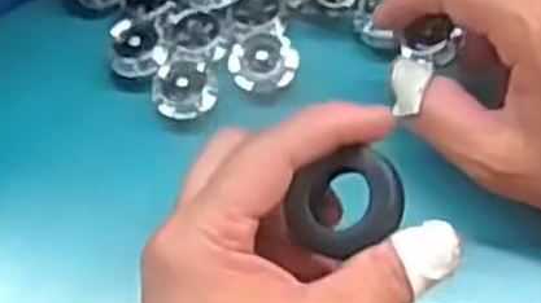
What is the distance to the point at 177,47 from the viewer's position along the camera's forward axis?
1.371 ft

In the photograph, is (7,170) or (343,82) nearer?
(343,82)

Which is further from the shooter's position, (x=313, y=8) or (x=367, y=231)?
(x=313, y=8)

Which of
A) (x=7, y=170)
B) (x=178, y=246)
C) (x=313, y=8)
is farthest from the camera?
(x=7, y=170)

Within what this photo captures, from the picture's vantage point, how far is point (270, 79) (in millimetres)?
405

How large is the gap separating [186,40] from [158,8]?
0.77 inches

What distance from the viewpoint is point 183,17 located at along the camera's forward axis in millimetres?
421

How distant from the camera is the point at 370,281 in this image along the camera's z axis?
0.31 m

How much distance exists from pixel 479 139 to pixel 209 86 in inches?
4.38

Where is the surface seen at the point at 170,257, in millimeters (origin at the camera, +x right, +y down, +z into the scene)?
(-30, 32, 308)

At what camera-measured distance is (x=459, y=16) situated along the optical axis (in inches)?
13.54

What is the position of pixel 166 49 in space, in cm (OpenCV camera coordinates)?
(-4.2, -4.1, 41.7)

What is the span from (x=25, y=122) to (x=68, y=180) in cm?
3.5

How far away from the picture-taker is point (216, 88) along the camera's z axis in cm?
40.6

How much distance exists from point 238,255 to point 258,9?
147 mm

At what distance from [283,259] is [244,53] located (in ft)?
0.33

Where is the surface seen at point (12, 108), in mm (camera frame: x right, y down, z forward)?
(-112, -19, 450)

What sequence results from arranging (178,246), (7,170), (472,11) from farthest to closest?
(7,170), (472,11), (178,246)

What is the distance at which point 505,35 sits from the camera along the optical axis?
0.33m

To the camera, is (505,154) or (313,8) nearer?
(505,154)

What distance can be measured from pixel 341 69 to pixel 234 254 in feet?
0.45

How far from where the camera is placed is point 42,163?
0.47 metres

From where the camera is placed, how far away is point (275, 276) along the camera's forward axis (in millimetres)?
309
